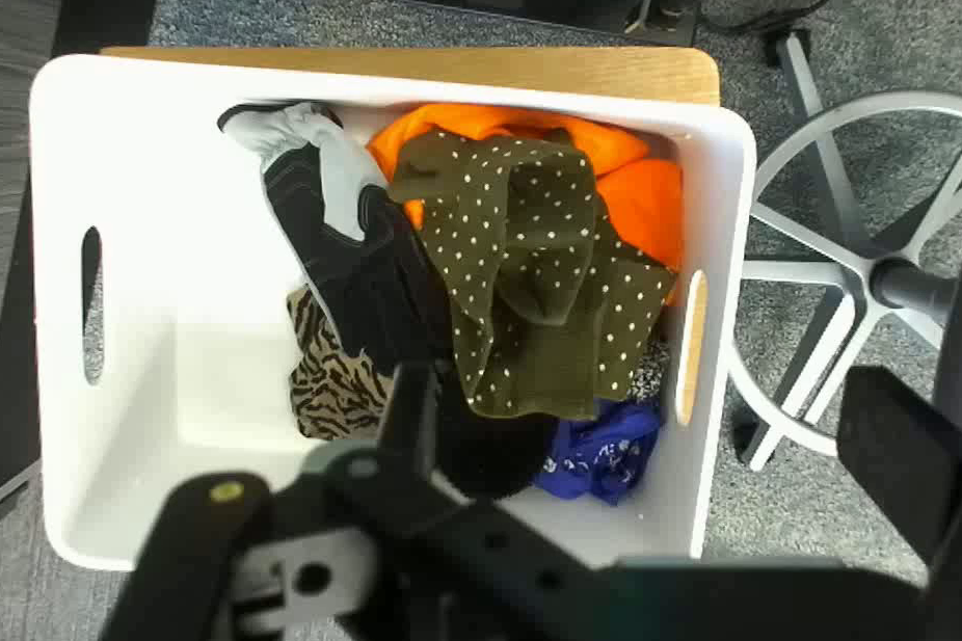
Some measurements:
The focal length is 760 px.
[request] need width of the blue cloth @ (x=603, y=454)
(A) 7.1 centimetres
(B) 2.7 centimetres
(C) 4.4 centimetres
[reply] (A) 7.1 centimetres
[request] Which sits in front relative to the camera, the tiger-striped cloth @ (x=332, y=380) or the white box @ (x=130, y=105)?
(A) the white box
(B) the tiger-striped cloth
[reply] (A) the white box
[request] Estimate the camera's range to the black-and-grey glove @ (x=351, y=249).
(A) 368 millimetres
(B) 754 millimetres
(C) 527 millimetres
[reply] (C) 527 millimetres
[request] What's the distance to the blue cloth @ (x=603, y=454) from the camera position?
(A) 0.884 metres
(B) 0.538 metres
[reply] (B) 0.538 metres
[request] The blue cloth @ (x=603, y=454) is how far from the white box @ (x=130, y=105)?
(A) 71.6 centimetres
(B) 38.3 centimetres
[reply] (B) 38.3 centimetres
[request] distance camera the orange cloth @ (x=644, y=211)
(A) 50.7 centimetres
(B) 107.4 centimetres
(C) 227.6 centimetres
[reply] (A) 50.7 centimetres
